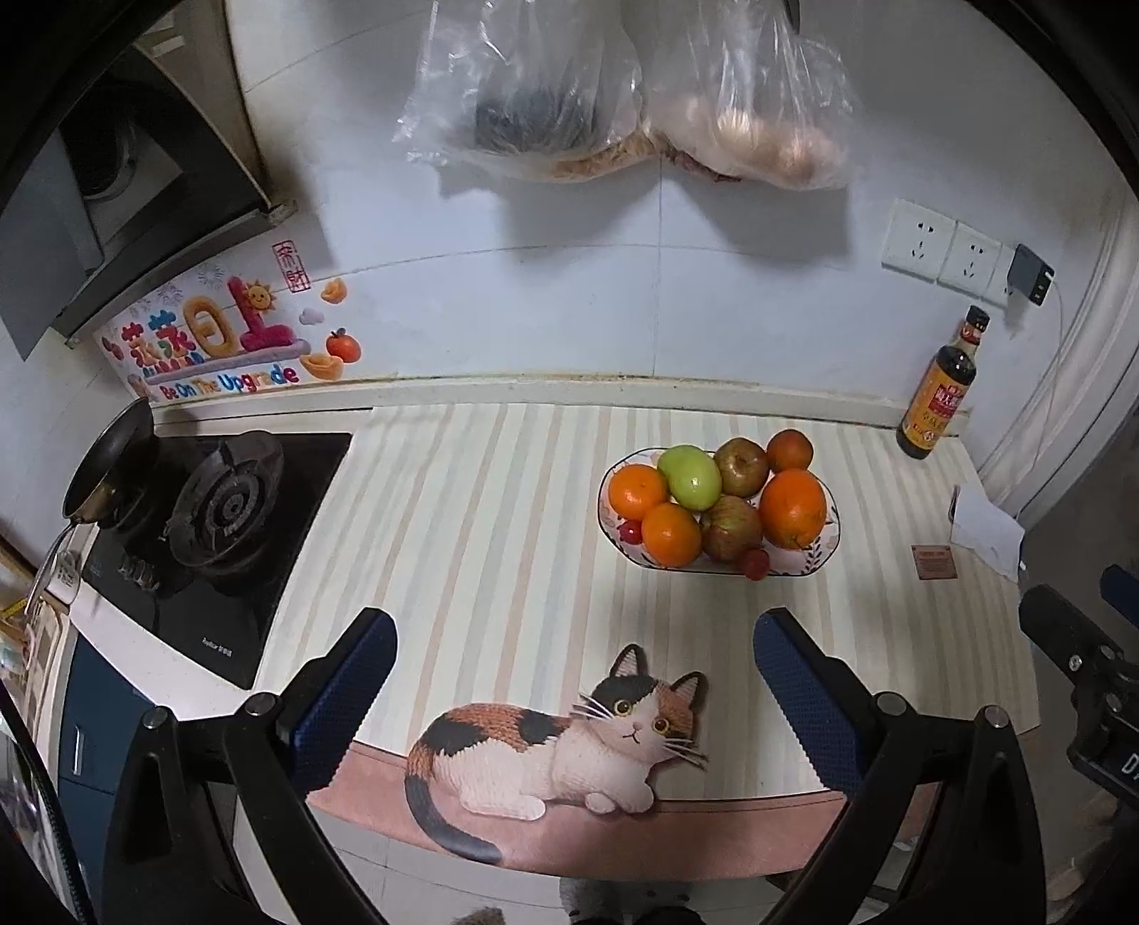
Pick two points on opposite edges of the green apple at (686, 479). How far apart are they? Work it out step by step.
Actual size ~ 5.2 cm
Edge pixels: (668, 489), (716, 464)
Apparent size = sqrt((716 - 668)**2 + (489 - 464)**2) = 54 px
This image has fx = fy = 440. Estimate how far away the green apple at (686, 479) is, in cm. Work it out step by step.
Distance = focal length * actual size / apparent size = 440 * 5.2 / 54 = 42.4 cm
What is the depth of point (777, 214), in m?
0.348
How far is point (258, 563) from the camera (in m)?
0.467
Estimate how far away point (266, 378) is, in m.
0.614
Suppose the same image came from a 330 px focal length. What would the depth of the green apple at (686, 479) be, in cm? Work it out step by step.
Distance = focal length * actual size / apparent size = 330 * 5.2 / 54 = 31.8 cm
